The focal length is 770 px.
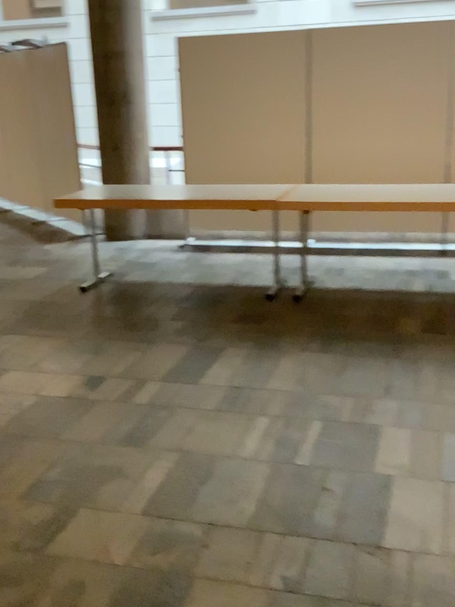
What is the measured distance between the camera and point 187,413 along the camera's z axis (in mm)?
3725

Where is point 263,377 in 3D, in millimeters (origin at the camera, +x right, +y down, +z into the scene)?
(193, 396, 4140)

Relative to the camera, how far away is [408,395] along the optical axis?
381 cm

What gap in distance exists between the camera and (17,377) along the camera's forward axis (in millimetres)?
4207

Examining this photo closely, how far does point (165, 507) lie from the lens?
113 inches

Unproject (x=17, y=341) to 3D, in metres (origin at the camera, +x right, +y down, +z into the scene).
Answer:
(-1.30, 0.23, 4.77)

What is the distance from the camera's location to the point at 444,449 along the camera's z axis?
3246 millimetres

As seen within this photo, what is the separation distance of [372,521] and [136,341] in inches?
92.6

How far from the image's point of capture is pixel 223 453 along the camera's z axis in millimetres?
3301

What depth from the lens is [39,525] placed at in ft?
9.07

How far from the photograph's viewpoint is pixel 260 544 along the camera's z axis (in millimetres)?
2621

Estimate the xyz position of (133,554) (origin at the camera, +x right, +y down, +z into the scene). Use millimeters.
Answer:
(-315, 840, 2580)

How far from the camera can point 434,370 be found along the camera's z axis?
13.5ft
